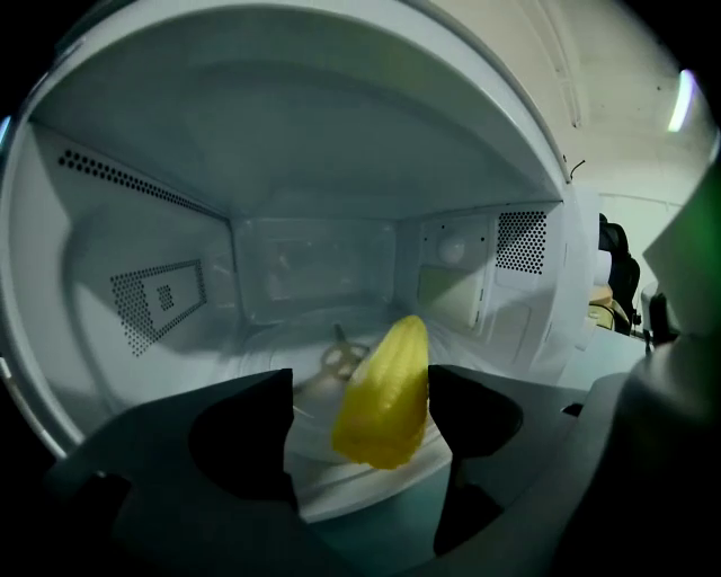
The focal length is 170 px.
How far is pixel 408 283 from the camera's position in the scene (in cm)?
29.7

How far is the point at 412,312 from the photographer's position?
11.28 inches

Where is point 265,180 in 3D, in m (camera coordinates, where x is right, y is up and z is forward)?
(-0.091, 0.101, 0.133)

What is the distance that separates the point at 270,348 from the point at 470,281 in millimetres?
260

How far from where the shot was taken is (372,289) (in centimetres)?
33.9

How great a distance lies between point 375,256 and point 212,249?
10.61 inches

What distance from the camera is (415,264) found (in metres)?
0.28

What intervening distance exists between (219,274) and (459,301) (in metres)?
0.33

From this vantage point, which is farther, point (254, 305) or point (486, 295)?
point (254, 305)

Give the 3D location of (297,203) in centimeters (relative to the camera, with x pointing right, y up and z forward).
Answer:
(-8.2, 10.8, 19.7)

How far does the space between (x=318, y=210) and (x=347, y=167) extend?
116 millimetres

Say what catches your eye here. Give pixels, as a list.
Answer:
- corn [384, 394]
- glass plate [322, 451]

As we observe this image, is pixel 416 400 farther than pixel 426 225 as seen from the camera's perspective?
No

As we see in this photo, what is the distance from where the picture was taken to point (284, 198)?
0.18 m

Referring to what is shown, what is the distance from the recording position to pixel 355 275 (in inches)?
12.74

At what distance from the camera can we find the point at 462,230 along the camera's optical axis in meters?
0.18

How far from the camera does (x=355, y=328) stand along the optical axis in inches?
9.92

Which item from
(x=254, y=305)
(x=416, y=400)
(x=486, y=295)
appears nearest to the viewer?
(x=416, y=400)
